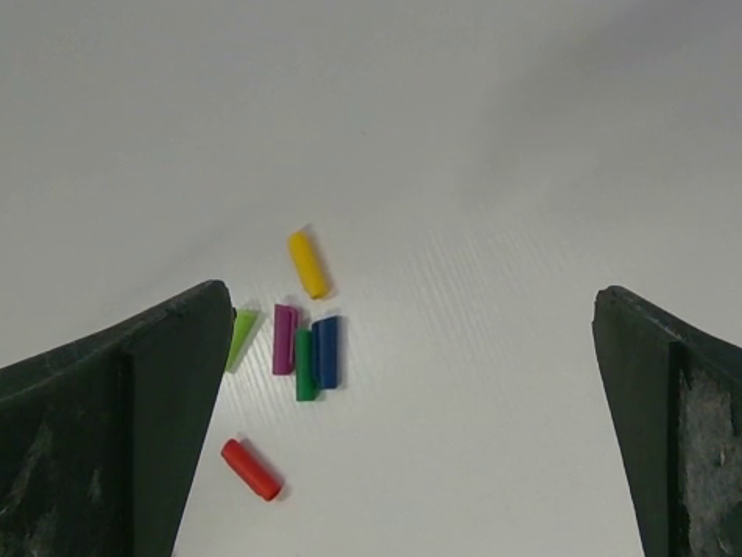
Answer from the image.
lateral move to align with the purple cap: 8.5 cm to the left
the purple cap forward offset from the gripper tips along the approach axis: 10.5 cm
